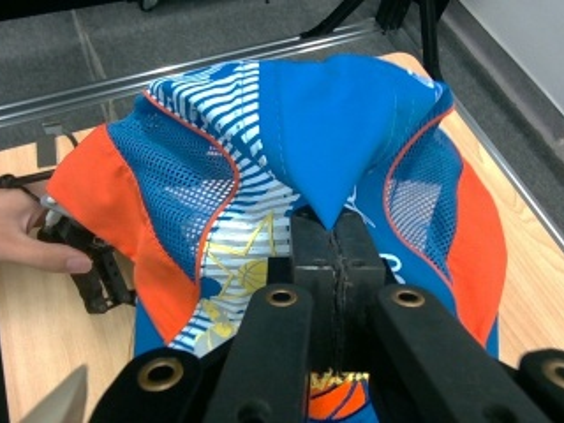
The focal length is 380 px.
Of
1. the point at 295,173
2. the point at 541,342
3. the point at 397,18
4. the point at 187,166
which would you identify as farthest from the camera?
the point at 397,18

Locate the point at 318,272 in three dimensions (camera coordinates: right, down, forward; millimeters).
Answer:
(8, 13, 81)

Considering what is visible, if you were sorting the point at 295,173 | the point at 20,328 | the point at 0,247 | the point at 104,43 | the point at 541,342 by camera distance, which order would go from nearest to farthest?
the point at 295,173 → the point at 0,247 → the point at 20,328 → the point at 541,342 → the point at 104,43

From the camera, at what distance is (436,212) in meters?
0.142

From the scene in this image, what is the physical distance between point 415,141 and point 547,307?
402 mm

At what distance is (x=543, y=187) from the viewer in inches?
49.75

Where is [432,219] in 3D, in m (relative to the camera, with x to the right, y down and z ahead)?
(0.056, 0.003, 0.140)

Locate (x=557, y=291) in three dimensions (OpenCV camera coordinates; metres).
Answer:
(0.318, 0.092, 0.432)

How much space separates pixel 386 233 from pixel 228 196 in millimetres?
54

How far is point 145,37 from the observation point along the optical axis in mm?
1386

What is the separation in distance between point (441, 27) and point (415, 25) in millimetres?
117

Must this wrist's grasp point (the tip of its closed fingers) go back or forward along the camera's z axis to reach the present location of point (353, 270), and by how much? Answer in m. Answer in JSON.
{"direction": "back", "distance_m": 0.033}

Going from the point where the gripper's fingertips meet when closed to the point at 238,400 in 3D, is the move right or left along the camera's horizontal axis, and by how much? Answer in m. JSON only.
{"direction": "left", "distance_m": 0.017}

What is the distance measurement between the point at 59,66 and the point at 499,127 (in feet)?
5.087

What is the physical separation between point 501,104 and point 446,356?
64.58 inches

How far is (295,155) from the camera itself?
4.34 inches

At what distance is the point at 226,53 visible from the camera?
1369mm

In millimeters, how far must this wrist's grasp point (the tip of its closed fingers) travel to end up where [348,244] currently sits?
23

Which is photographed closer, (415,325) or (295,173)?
(415,325)

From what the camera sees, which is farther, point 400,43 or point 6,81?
point 400,43

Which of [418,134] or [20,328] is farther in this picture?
[20,328]

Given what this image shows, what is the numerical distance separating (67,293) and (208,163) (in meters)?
0.334

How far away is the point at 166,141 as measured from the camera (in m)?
0.135

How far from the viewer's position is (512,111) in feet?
4.624

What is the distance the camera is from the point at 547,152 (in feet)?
4.383

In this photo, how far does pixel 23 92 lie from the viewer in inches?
48.44

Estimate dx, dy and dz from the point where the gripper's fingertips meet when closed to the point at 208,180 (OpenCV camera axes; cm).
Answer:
(-3.5, -1.7, 1.5)
